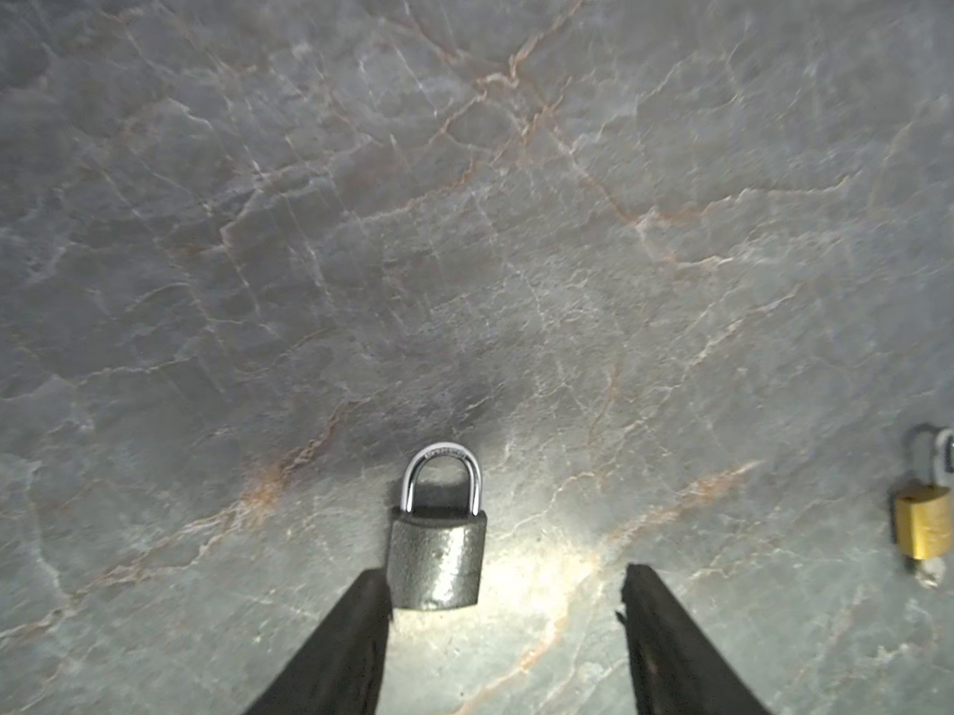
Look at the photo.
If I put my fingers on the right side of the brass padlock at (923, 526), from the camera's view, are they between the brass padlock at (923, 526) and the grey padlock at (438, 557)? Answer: No.
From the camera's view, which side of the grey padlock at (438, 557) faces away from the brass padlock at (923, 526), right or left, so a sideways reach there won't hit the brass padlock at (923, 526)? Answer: Left.
